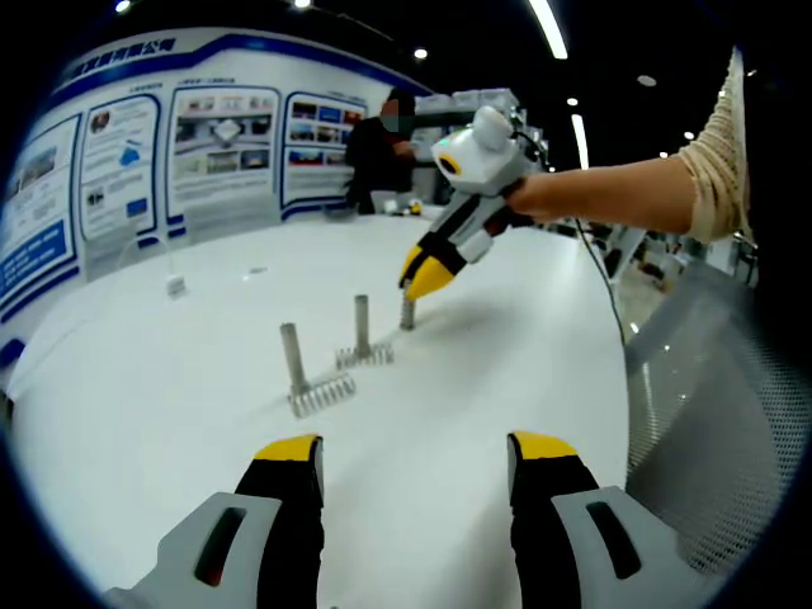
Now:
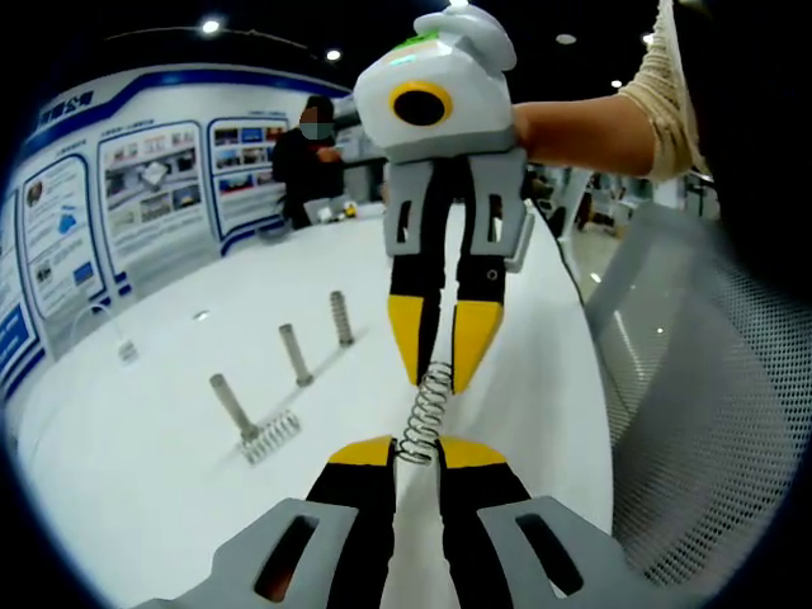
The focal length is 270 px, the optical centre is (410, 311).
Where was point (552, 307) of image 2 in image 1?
[597, 339]
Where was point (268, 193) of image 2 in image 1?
[336, 174]
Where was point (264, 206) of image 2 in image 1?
[331, 185]
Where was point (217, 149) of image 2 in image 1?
[293, 120]
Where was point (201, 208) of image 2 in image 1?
[267, 173]
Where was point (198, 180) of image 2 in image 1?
[269, 146]
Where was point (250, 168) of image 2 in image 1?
[323, 146]
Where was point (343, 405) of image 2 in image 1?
[399, 381]
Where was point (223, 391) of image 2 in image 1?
[291, 340]
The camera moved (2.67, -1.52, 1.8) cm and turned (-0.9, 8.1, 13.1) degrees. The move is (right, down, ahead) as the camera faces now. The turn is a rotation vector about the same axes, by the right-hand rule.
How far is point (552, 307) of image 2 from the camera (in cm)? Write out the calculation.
Same point in image 1: (597, 339)
Lens distortion: too large to triangulate
Depth by eye ≈ 31.4 cm
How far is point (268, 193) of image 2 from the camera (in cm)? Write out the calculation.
Same point in image 1: (336, 174)
Lens distortion: too large to triangulate
Depth by eye ≈ 213.8 cm
